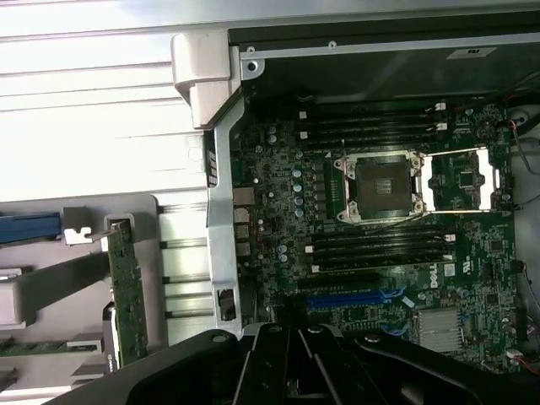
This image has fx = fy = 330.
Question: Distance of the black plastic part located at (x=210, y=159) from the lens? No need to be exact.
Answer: Roughly 217 mm

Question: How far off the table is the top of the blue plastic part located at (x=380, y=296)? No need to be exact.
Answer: Roughly 28 mm

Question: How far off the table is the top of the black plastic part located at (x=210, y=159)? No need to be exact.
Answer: Roughly 151 mm

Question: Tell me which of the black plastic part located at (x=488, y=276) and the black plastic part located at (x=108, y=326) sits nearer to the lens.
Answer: The black plastic part located at (x=108, y=326)

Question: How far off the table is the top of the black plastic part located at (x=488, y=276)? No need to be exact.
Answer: Roughly 15 mm

